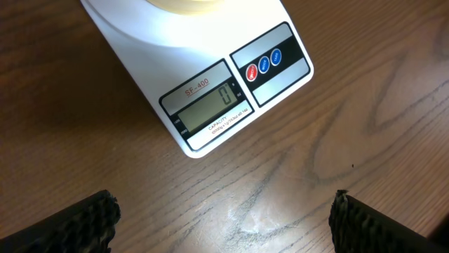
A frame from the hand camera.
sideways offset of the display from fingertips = 0.5 centimeters left
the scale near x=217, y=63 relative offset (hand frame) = 0.7 centimeters left; 3.4 centimeters up; 13.1 centimeters forward
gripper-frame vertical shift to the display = 0.5 centimeters up
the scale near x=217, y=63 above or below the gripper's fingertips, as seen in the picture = above
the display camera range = 20.1 centimeters
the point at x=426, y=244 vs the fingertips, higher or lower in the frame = lower
